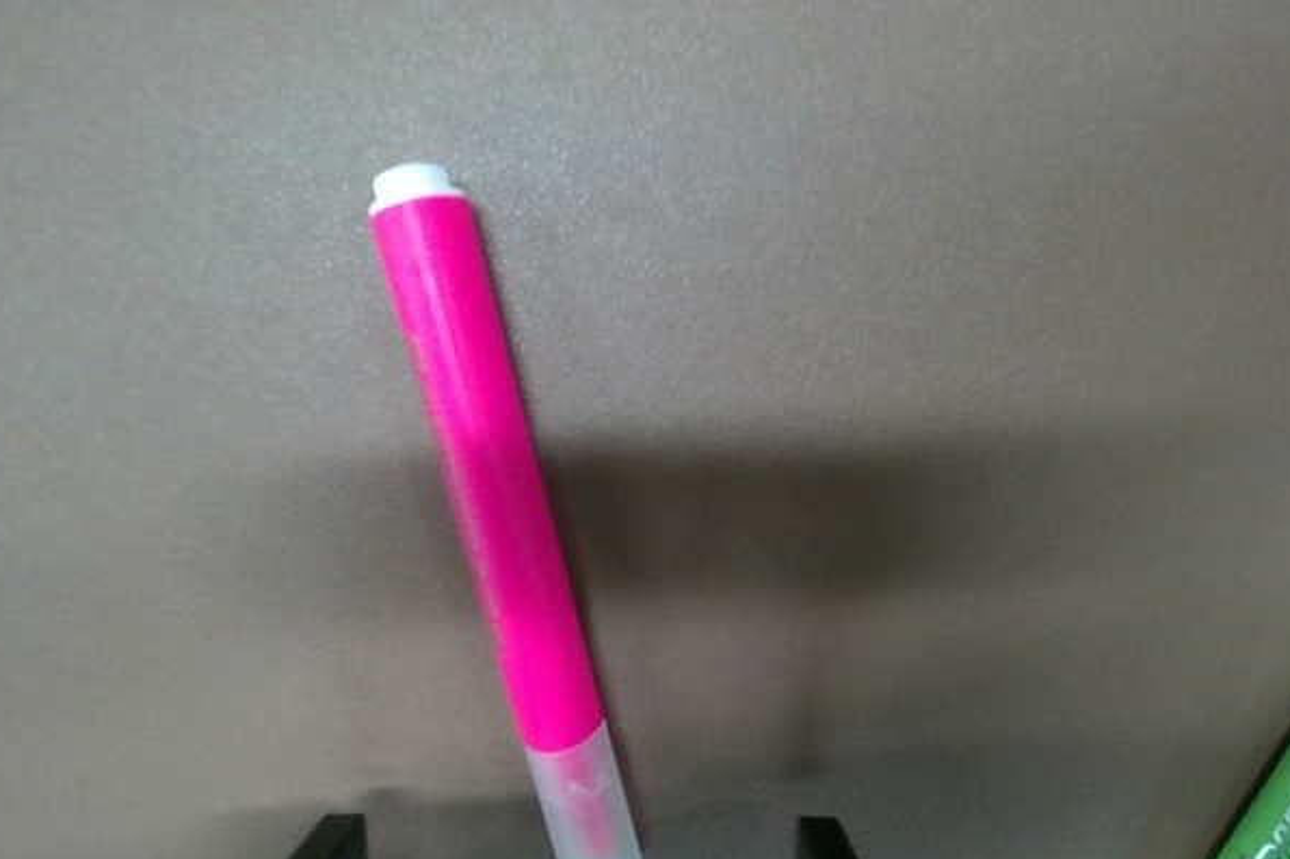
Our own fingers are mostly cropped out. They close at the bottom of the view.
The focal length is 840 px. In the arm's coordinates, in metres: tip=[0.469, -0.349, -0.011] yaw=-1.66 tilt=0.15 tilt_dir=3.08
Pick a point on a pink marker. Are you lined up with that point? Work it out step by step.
Pink marker: at (503, 542)
Where the gripper would land: (581, 845)
Offset right in the picture ≈ -0.011 m
Offset up in the picture ≈ 0.064 m
Picture right, in the arm's axes = (cos(yaw), sin(yaw)) = (cos(-1.66), sin(-1.66)) = (-0.089, -0.996)
Picture up, in the arm's axes = (-sin(yaw), cos(yaw)) = (0.996, -0.089)
Move = offset right · picture right + offset up · picture up = -0.011 · (-0.089, -0.996) + 0.064 · (0.996, -0.089) = (0.065, 0.005) m
New position = tip + move = (0.469, -0.349) + (0.065, 0.005) = (0.534, -0.344) m
Distance to move = √(0.065² + 0.005²) = 0.065 m
Lined up (within 0.02 m)? 0.065 ≥ 0.02, so no
